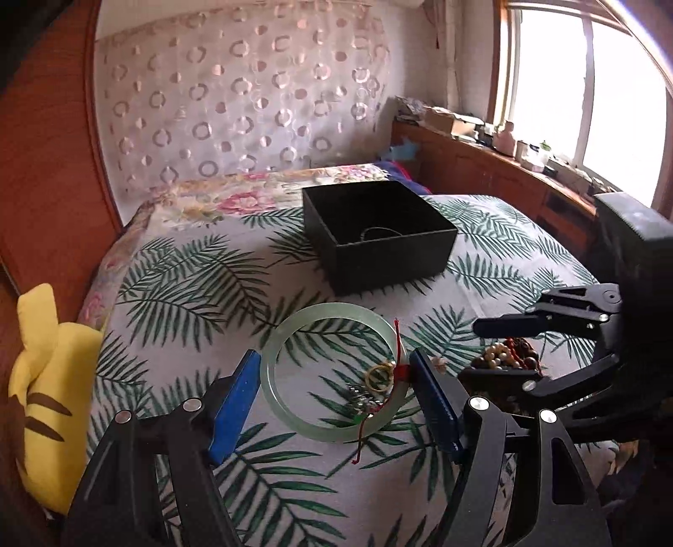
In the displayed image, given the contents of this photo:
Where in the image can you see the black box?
[379,234]

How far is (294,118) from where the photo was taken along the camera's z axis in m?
1.690

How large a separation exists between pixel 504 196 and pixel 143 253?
5.309 ft

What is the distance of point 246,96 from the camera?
1.446 meters

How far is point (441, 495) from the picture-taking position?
11.2 centimetres

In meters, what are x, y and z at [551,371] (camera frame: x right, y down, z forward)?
(0.204, 0.080, 0.171)

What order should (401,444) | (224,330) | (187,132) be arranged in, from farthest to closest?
(187,132) → (224,330) → (401,444)

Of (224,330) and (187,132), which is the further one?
(187,132)

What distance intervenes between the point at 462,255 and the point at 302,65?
2002mm

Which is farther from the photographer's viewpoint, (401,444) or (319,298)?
(319,298)

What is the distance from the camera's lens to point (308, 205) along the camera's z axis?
25.6cm

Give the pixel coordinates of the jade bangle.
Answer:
[335, 373]

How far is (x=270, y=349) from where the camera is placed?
120 mm

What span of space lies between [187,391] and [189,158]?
2.045 m

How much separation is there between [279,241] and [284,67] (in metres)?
1.924

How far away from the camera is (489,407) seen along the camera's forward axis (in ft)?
0.221

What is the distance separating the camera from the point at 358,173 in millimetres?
1326

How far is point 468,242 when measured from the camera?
0.318 m

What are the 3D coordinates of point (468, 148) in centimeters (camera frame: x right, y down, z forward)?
(85.0, -88.4, 133.3)
